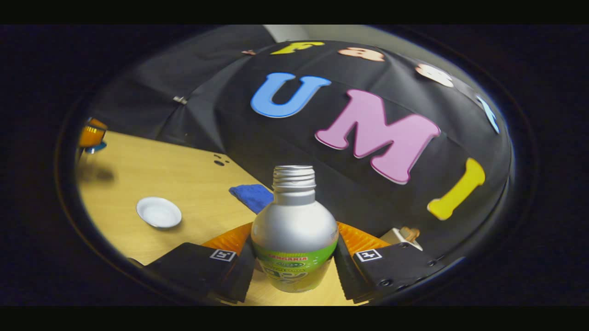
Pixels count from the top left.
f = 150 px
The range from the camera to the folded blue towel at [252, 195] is 17.2 in.
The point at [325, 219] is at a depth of 3.7 in.
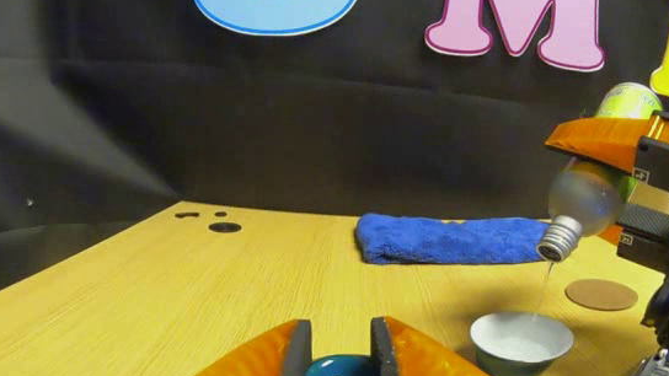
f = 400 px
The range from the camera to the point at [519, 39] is 23.2 in.
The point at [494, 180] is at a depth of 27.1 in.
